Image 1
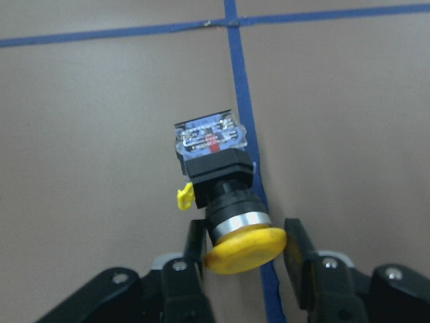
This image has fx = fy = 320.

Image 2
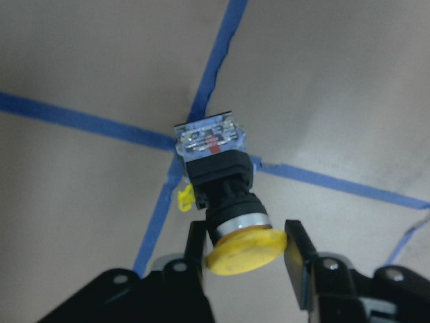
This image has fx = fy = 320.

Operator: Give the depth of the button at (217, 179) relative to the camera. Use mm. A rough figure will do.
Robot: 160 millimeters
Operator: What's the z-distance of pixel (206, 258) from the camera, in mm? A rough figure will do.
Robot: 139 millimeters
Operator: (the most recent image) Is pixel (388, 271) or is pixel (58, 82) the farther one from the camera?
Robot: pixel (58, 82)
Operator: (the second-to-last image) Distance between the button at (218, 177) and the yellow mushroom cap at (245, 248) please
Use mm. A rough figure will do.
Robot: 38 millimeters
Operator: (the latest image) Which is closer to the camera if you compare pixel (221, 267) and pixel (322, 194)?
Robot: pixel (221, 267)
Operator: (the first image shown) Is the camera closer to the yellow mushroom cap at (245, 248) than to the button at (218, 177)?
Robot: yes
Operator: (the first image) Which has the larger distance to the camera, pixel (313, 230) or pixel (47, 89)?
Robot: pixel (47, 89)
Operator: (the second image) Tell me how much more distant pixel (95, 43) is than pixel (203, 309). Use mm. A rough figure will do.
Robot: 89 millimeters
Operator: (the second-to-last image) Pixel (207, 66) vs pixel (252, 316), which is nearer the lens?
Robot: pixel (252, 316)
